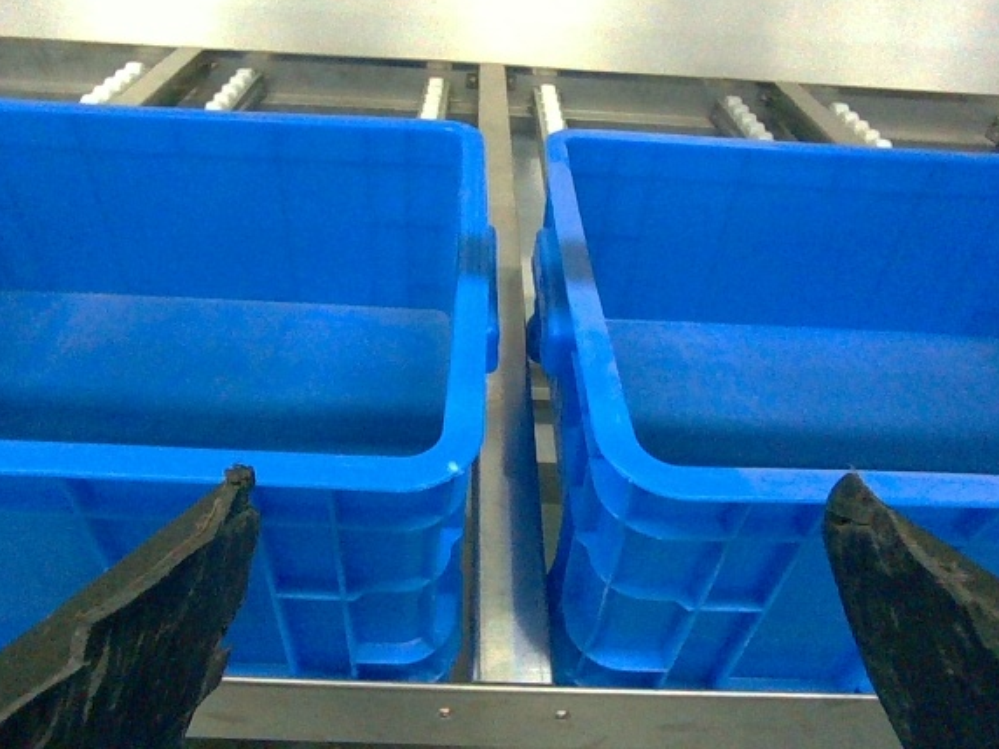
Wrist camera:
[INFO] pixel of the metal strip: (503, 489)
